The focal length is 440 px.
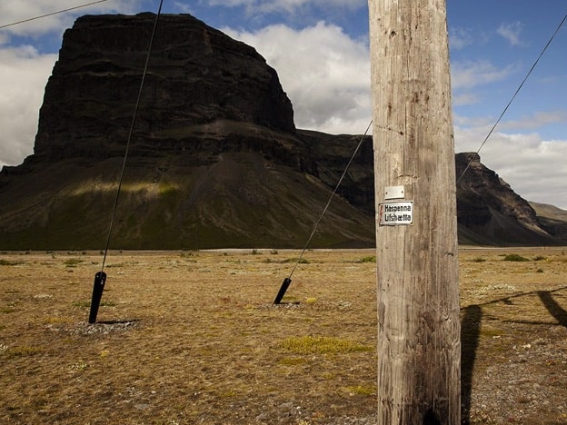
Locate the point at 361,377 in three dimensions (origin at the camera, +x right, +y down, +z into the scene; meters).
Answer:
(1.36, 2.88, 7.40)

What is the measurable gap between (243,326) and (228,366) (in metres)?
3.81

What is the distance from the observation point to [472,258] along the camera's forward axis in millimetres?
52014

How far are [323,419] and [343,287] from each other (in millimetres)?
16132

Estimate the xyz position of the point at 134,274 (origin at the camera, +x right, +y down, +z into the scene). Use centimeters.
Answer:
(-1020, 438, 3150)

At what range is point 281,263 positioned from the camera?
147 ft

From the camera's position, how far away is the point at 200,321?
43.4 ft

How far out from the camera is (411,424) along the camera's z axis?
2.92m

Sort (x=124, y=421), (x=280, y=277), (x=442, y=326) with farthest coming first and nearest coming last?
1. (x=280, y=277)
2. (x=124, y=421)
3. (x=442, y=326)

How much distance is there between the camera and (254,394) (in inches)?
270

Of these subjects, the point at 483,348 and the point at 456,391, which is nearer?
the point at 456,391

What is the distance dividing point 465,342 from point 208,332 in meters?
6.39

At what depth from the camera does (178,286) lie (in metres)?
22.9

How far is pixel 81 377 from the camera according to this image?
26.8 feet

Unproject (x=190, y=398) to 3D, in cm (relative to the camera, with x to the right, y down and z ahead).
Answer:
(-143, 289, 685)

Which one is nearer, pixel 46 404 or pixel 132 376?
pixel 46 404

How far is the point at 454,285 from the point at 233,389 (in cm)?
518

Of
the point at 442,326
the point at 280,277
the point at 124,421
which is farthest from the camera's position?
the point at 280,277

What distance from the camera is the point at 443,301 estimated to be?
9.68 feet

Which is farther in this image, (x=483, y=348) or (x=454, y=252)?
(x=483, y=348)

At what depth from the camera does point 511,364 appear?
24.6 feet

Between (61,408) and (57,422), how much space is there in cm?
59

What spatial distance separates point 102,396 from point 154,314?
750 centimetres
